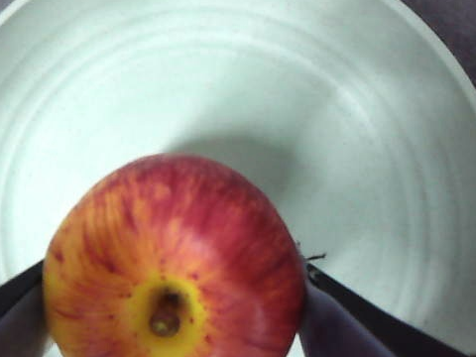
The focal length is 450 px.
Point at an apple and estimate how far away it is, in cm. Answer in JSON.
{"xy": [174, 278], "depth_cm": 9.7}
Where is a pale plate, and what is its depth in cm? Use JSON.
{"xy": [266, 60], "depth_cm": 16.1}
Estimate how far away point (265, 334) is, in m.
0.098
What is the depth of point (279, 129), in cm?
16.4
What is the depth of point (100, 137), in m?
0.175
